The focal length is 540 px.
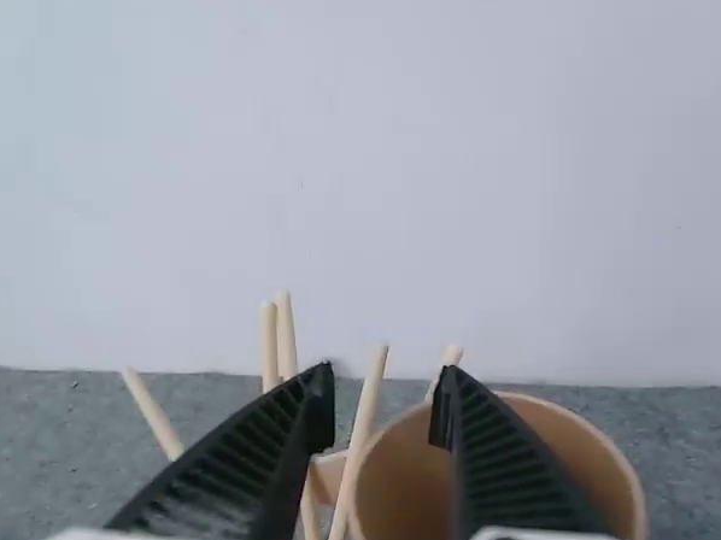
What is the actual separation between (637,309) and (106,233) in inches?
17.56

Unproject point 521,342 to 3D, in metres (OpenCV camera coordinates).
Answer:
(0.132, 0.060, 0.444)

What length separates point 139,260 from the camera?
0.50 m

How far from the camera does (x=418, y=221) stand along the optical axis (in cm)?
41.0

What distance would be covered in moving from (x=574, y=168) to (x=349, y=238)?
17.4 centimetres

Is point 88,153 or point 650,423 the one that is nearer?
point 650,423

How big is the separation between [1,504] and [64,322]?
185 mm

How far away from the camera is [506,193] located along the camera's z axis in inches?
14.99

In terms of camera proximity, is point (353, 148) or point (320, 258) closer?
point (353, 148)

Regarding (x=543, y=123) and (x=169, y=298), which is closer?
(x=543, y=123)

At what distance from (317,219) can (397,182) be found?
0.07 meters

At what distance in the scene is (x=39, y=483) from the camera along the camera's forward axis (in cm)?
45.8

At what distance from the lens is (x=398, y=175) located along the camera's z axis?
1.290 feet

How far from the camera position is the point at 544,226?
1.268 feet

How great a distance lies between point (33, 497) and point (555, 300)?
1.457 ft

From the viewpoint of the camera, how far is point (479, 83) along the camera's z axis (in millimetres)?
346

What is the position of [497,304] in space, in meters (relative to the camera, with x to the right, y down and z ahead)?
(0.109, 0.027, 0.431)

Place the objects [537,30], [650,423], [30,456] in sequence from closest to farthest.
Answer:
[537,30], [650,423], [30,456]

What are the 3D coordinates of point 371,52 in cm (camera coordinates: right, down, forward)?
(0.8, -14.1, 35.4)

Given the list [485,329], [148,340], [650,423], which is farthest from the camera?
[148,340]

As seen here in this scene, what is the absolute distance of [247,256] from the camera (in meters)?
0.47

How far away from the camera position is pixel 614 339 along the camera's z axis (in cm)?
42.0

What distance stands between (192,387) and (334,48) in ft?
1.14
